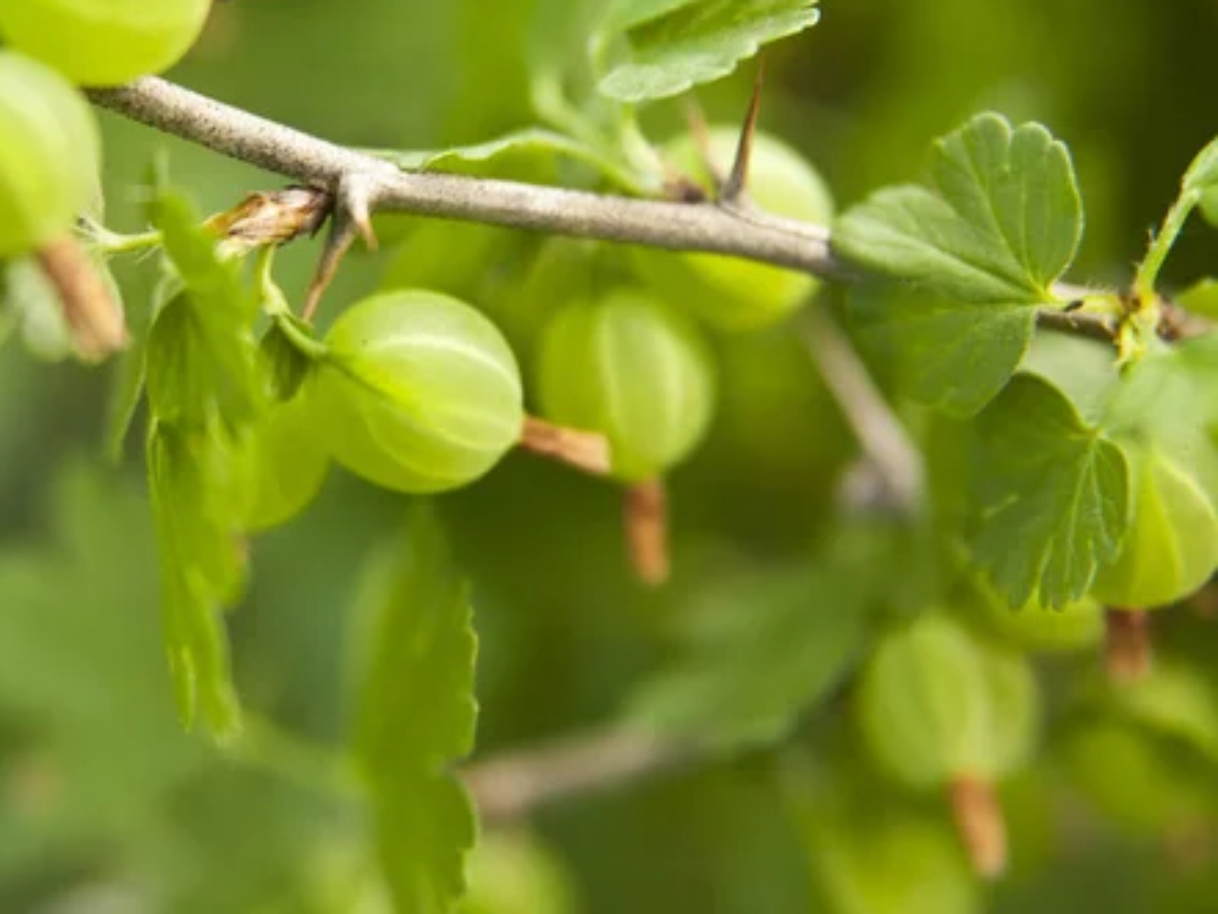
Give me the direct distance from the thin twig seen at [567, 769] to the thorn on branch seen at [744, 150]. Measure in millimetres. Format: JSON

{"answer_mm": 87}

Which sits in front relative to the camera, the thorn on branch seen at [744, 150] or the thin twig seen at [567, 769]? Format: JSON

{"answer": "thorn on branch"}

